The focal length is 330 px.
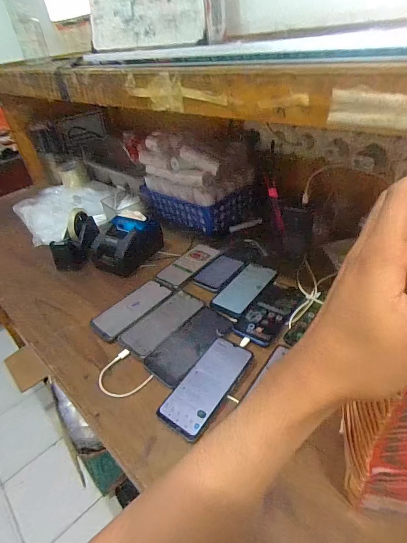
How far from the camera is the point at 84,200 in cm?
107.6

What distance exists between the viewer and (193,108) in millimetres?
524

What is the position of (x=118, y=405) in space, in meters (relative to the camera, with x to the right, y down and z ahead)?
(-0.131, 0.205, 0.499)

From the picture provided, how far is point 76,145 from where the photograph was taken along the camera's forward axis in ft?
3.881

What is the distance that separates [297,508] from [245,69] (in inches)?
21.53

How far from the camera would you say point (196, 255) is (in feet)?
2.559

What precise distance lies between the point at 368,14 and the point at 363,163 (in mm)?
323

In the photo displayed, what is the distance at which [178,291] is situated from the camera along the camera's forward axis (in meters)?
0.694

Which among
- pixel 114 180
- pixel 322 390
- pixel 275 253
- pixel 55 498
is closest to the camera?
pixel 322 390

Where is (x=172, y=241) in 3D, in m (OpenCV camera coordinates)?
(-0.081, -0.078, 0.844)

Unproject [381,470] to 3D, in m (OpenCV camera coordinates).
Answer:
(0.162, 0.182, 0.298)

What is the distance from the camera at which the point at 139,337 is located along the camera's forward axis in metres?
0.588

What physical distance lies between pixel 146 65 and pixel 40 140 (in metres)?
0.829

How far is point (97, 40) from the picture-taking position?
1187mm

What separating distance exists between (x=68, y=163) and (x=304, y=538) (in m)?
1.214

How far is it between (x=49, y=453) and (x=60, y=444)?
0.049 meters

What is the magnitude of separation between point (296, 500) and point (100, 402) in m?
0.303

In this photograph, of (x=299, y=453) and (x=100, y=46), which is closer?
(x=299, y=453)

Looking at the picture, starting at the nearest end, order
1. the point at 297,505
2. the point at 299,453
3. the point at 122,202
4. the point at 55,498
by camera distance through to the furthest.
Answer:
the point at 297,505
the point at 299,453
the point at 122,202
the point at 55,498

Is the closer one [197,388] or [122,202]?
[197,388]

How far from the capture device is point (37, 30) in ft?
3.453

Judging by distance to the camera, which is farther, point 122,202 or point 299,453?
point 122,202

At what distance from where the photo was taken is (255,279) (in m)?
0.688
